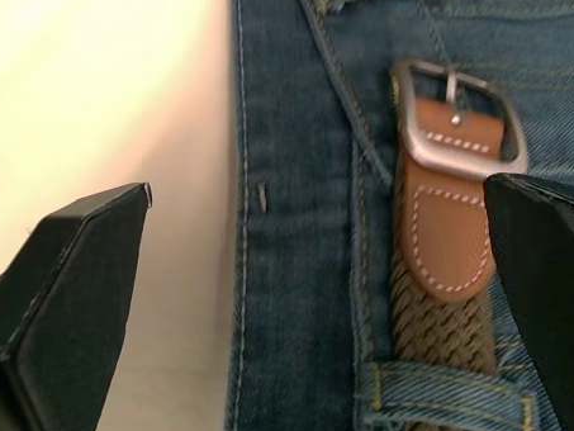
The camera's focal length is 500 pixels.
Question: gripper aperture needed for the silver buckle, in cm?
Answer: 3.8 cm.

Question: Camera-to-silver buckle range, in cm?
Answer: 13.4 cm.

